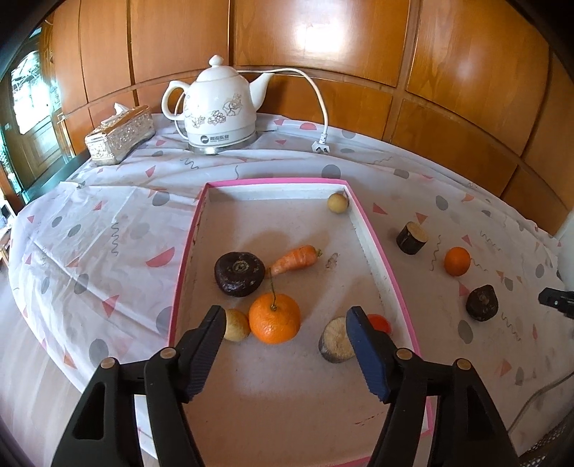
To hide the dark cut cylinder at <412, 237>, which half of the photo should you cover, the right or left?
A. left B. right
B.

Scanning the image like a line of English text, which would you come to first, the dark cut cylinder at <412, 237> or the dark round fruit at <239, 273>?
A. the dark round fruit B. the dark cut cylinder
A.

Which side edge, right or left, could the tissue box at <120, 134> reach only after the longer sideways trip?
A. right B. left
A.

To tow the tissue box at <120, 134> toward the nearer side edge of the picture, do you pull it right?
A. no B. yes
A.

